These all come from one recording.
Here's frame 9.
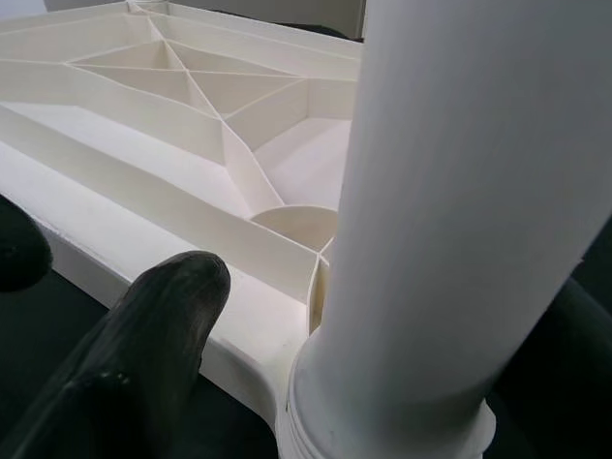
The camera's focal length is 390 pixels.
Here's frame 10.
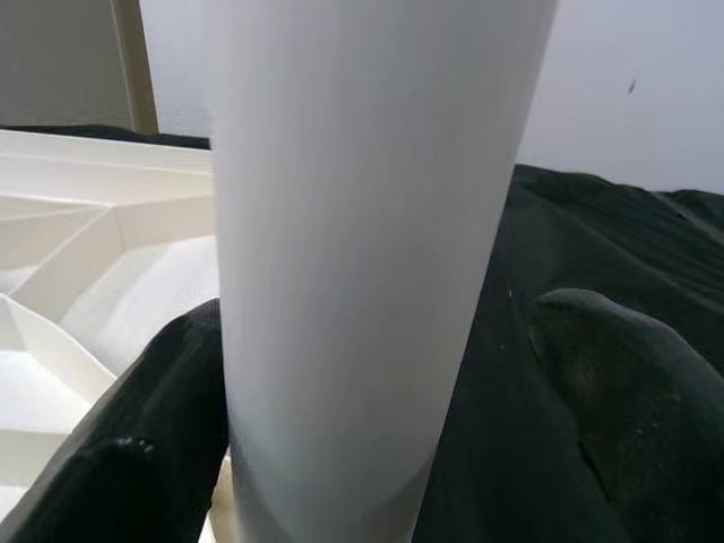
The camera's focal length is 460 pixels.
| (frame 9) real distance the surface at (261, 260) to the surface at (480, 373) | 0.083 m |
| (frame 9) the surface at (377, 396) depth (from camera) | 0.064 m |
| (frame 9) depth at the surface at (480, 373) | 0.061 m |
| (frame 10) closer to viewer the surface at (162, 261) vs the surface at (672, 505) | the surface at (672, 505) |
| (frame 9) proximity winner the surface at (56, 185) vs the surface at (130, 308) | the surface at (130, 308) |
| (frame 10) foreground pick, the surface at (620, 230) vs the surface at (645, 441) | the surface at (645, 441) |
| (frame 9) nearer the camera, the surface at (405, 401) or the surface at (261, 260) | the surface at (405, 401) |
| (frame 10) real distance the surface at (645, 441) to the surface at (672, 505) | 0.008 m |
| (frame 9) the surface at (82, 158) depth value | 0.170 m |
